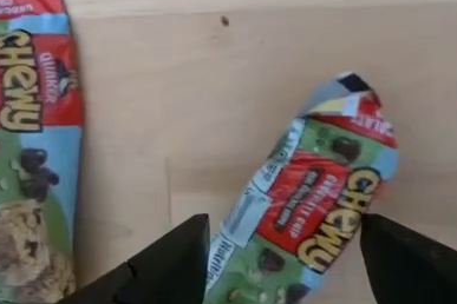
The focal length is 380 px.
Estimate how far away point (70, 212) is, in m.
0.131
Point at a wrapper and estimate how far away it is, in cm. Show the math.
Pixel: (288, 230)
Edges: (238, 199), (331, 263)
Span in the image = √((331 - 238)² + (263 - 199)²) = 113 px
Actual span ≈ 3.2 cm
Depth = focal length · actual span / span in the image = 380 · 3.2 / 113 = 10.8 cm
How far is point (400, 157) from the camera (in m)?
0.120
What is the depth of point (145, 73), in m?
0.131
